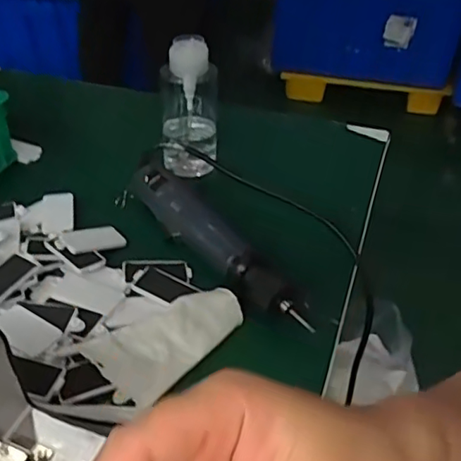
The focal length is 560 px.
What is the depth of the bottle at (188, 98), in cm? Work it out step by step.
Edges: (188, 35), (188, 178)
True span across the line of sight: about 15.7 cm
Span in the image = 178 - 35 = 143 px
Depth = focal length * true span / span in the image = 560 * 15.7 / 143 = 61.5 cm
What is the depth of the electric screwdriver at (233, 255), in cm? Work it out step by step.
Edges: (141, 165), (312, 333)
True span across the line of sight: about 22.6 cm
Span in the image = sqrt((312 - 141)^2 + (333 - 165)^2) = 240 px
Depth = focal length * true span / span in the image = 560 * 22.6 / 240 = 52.7 cm
